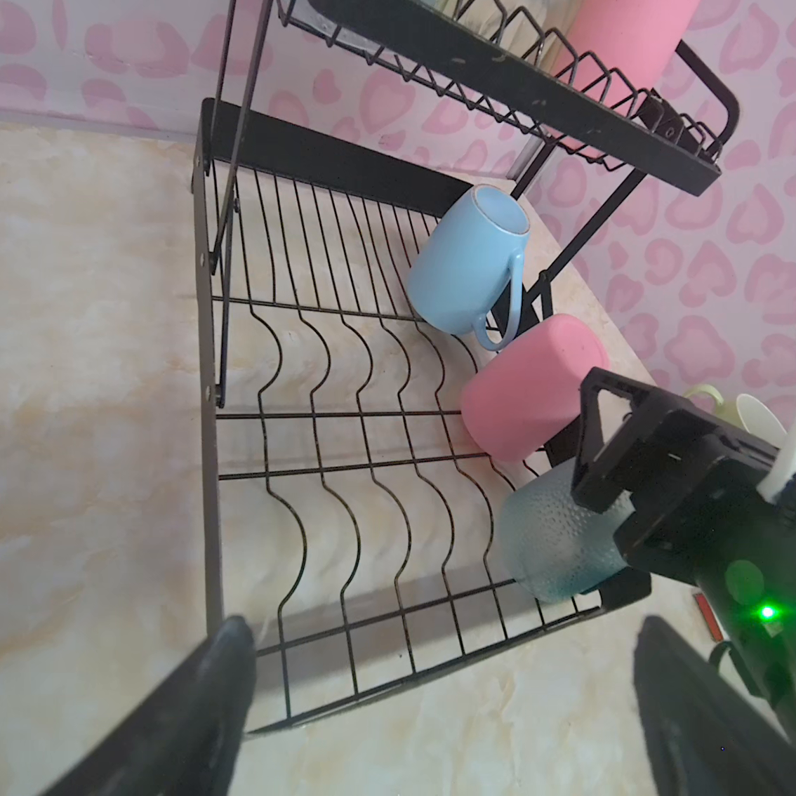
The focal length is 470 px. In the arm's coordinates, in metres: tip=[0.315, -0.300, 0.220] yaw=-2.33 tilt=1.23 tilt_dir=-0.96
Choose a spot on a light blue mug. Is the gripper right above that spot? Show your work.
Light blue mug: at (469, 259)
Going straight down, the gripper lands at: (236, 738)
Gap right in the image: about 0.082 m
Gap up in the image: about 0.293 m
Image right, in the arm's axes = (cos(yaw), sin(yaw)) = (cos(-2.33), sin(-2.33)) = (-0.688, -0.725)
Image up, in the arm's axes = (-sin(yaw), cos(yaw)) = (0.725, -0.688)
Move = gap right * image right + gap up * image up = 0.082 * (-0.688, -0.725) + 0.293 * (0.725, -0.688) = (0.156, -0.261) m
Goal = tip + move = (0.315, -0.300) + (0.156, -0.261) = (0.471, -0.561) m
Length of the move = sqrt(0.156^2 + (-0.261)^2) = 0.304 m
Lined up (within 0.02 m)? 0.304 >= 0.02, so no
